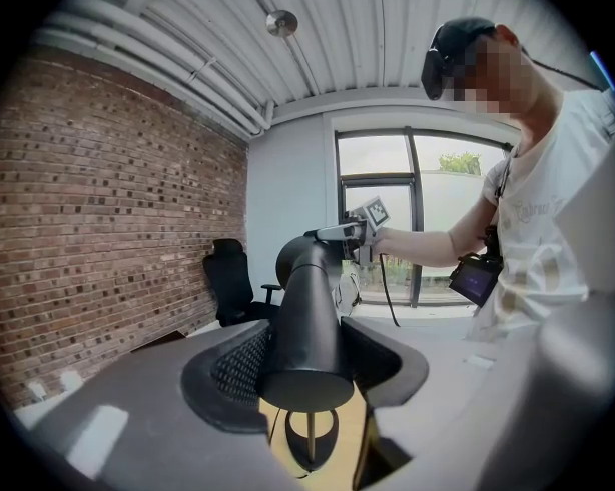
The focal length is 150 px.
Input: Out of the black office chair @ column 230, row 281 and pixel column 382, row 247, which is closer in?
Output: pixel column 382, row 247
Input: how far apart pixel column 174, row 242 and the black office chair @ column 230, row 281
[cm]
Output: 60.3 cm
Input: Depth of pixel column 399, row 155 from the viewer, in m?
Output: 1.537 m
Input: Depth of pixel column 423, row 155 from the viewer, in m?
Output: 1.430 m
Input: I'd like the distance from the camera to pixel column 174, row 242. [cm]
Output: 99.8 cm
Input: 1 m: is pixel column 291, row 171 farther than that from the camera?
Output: yes
